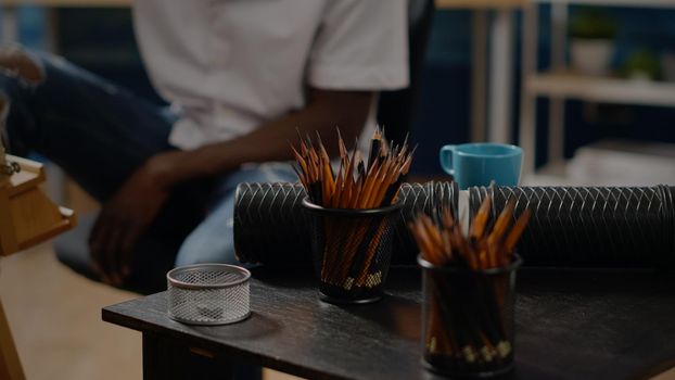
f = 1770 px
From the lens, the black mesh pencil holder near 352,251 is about 1.94 m away.
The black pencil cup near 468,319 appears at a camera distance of 1.72 m.
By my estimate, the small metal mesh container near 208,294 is 1.87 m from the camera.
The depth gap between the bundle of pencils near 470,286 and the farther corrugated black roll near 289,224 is 0.35 m.
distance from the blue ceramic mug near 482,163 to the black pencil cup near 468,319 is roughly 0.50 m
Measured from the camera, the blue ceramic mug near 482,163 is 2.20 m away.
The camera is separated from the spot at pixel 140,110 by 2.90 m.
